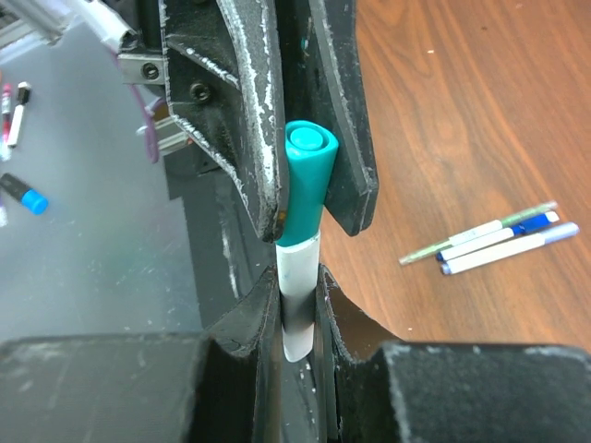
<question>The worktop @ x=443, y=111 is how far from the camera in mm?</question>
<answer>around 396 millimeters</answer>
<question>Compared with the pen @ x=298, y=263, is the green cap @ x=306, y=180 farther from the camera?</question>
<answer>nope</answer>
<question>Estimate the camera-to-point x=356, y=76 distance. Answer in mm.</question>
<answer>around 79 millimeters</answer>
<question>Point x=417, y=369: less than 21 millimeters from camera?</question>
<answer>nope</answer>
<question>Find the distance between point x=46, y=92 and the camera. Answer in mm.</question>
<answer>around 585 millimeters</answer>
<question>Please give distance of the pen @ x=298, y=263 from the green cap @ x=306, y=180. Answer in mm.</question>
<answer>around 35 millimeters</answer>
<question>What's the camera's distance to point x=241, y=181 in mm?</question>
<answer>around 97 millimeters</answer>
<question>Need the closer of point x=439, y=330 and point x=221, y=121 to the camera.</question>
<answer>point x=221, y=121</answer>
